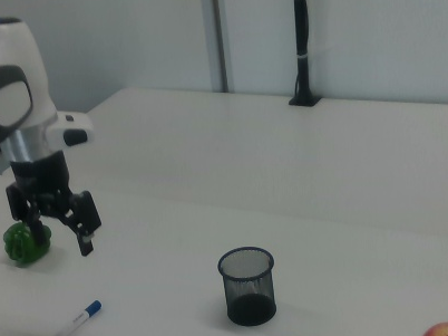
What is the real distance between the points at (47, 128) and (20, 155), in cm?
5.2
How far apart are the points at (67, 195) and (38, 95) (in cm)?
15.4
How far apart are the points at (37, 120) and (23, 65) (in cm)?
7.4
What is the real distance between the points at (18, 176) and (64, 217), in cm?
8.6
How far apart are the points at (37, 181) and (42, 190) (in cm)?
1.6
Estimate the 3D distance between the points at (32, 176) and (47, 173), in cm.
2.0
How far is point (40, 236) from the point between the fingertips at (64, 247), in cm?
4.5
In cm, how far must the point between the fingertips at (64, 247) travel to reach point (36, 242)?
4.7
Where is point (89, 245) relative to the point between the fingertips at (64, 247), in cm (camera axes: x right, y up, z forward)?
4.6, 0.4, -3.6
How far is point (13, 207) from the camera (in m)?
1.034
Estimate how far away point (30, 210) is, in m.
1.011
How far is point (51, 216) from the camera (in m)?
1.004
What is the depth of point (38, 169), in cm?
93.6
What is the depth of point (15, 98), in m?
0.829
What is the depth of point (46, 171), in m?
0.942
